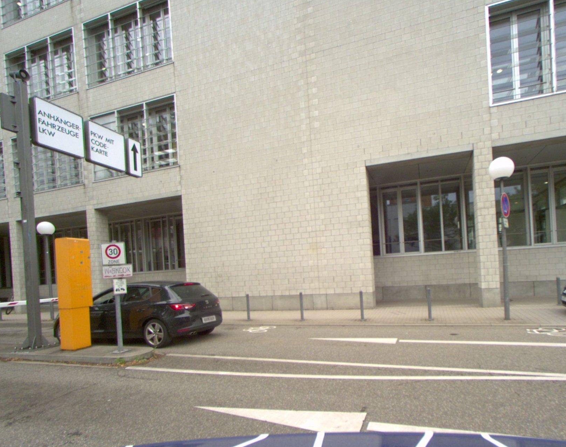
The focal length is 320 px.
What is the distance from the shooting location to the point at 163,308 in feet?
22.5

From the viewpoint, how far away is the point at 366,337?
6.91 metres

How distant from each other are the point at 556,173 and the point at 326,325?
12.1 metres

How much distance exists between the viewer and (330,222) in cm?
1099

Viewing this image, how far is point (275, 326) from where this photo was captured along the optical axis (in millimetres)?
9291

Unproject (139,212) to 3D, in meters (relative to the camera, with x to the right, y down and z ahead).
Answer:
(-6.65, -0.42, 16.35)

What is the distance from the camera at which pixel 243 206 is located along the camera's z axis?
12.5 metres

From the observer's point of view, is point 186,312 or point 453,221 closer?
point 186,312

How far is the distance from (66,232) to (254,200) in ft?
47.6

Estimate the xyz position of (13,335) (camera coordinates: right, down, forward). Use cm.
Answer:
(-881, 377, 1134)

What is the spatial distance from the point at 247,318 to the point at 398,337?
4888 mm

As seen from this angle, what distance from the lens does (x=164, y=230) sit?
19.5 m

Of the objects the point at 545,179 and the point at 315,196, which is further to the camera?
the point at 545,179

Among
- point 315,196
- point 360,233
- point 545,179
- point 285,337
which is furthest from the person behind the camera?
point 545,179

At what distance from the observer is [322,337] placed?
7264mm

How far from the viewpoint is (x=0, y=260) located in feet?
78.0

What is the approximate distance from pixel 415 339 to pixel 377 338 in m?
0.81

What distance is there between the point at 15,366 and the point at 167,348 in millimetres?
2736

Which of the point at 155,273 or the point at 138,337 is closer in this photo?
the point at 138,337

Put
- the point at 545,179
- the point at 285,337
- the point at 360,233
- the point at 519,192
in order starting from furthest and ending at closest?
the point at 519,192 > the point at 545,179 > the point at 360,233 > the point at 285,337

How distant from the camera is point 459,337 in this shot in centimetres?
619

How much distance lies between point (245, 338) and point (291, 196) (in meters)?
5.63

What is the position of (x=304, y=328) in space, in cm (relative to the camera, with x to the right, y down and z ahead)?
(62, 293, 862)
